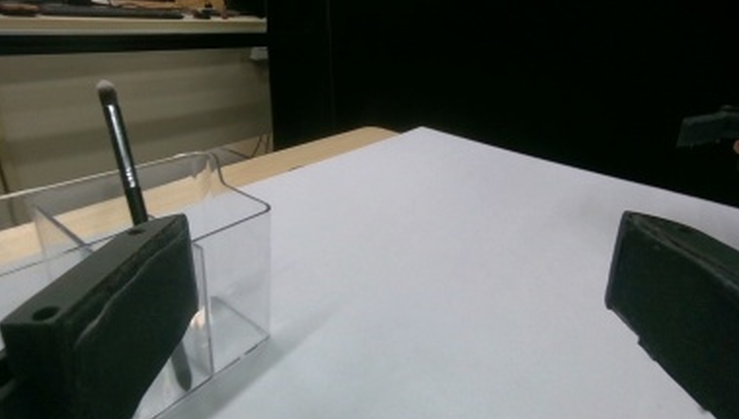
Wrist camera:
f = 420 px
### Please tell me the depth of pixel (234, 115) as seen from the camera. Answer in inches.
71 in

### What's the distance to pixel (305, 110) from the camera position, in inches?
60 in

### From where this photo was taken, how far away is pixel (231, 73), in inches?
68 in

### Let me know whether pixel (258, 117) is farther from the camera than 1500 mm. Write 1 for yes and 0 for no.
1

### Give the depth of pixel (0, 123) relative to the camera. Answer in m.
1.13 m

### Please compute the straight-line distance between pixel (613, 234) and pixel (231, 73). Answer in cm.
164 cm

